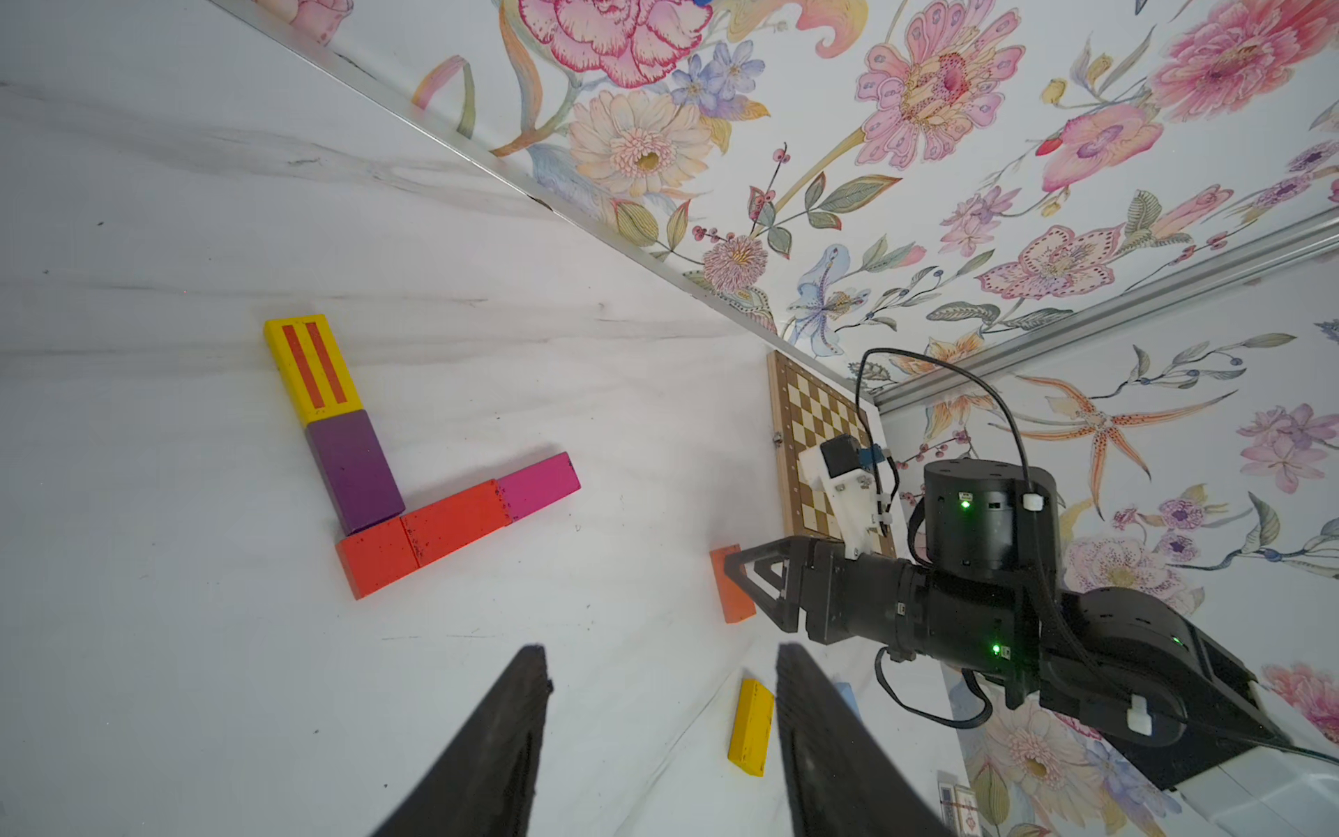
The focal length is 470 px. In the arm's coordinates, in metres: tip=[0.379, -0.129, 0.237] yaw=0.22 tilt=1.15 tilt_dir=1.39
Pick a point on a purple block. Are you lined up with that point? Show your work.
Purple block: at (341, 437)
Going straight down, the gripper lands at: (377, 688)
Gap right in the picture ≈ -0.053 m
Gap up in the picture ≈ 0.111 m
Picture right, in the arm's axes = (cos(yaw), sin(yaw)) = (cos(0.22), sin(0.22)) = (0.976, 0.218)
Picture up, in the arm's axes = (-sin(yaw), cos(yaw)) = (-0.218, 0.976)
Move = gap right × picture right + gap up × picture up = -0.053 × (0.976, 0.218) + 0.111 × (-0.218, 0.976) = (-0.076, 0.097) m
New position = tip + move = (0.379, -0.129) + (-0.076, 0.097) = (0.303, -0.032) m
Distance to move = √((-0.076)² + 0.097²) = 0.123 m
Lined up (within 0.02 m)? 0.123 ≥ 0.02, so no
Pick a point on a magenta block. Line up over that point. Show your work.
Magenta block: at (541, 483)
Going straight down, the gripper lands at: (377, 688)
Gap right in the picture ≈ 0.067 m
Gap up in the picture ≈ 0.117 m
Picture right, in the arm's axes = (cos(yaw), sin(yaw)) = (cos(0.22), sin(0.22)) = (0.976, 0.218)
Picture up, in the arm's axes = (-sin(yaw), cos(yaw)) = (-0.218, 0.976)
Move = gap right × picture right + gap up × picture up = 0.067 × (0.976, 0.218) + 0.117 × (-0.218, 0.976) = (0.040, 0.129) m
New position = tip + move = (0.379, -0.129) + (0.040, 0.129) = (0.419, 0.000) m
Distance to move = √(0.040² + 0.129²) = 0.135 m
Lined up before moving (within 0.02 m)? 0.135 ≥ 0.02, so no
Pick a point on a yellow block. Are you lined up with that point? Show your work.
Yellow block: at (300, 338)
Going straight down, the gripper lands at: (377, 688)
Gap right in the picture ≈ -0.087 m
Gap up in the picture ≈ 0.157 m
Picture right, in the arm's axes = (cos(yaw), sin(yaw)) = (cos(0.22), sin(0.22)) = (0.976, 0.218)
Picture up, in the arm's axes = (-sin(yaw), cos(yaw)) = (-0.218, 0.976)
Move = gap right × picture right + gap up × picture up = -0.087 × (0.976, 0.218) + 0.157 × (-0.218, 0.976) = (-0.119, 0.134) m
New position = tip + move = (0.379, -0.129) + (-0.119, 0.134) = (0.260, 0.005) m
Distance to move = √((-0.119)² + 0.134²) = 0.179 m
Lined up (within 0.02 m)? 0.179 ≥ 0.02, so no
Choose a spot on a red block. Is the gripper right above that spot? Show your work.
Red block: at (448, 524)
Going straight down, the gripper lands at: (377, 688)
Gap right in the picture ≈ 0.013 m
Gap up in the picture ≈ 0.079 m
Picture right, in the arm's axes = (cos(yaw), sin(yaw)) = (cos(0.22), sin(0.22)) = (0.976, 0.218)
Picture up, in the arm's axes = (-sin(yaw), cos(yaw)) = (-0.218, 0.976)
Move = gap right × picture right + gap up × picture up = 0.013 × (0.976, 0.218) + 0.079 × (-0.218, 0.976) = (-0.005, 0.080) m
New position = tip + move = (0.379, -0.129) + (-0.005, 0.080) = (0.374, -0.049) m
Distance to move = √((-0.005)² + 0.080²) = 0.080 m
Lined up (within 0.02 m)? 0.080 ≥ 0.02, so no
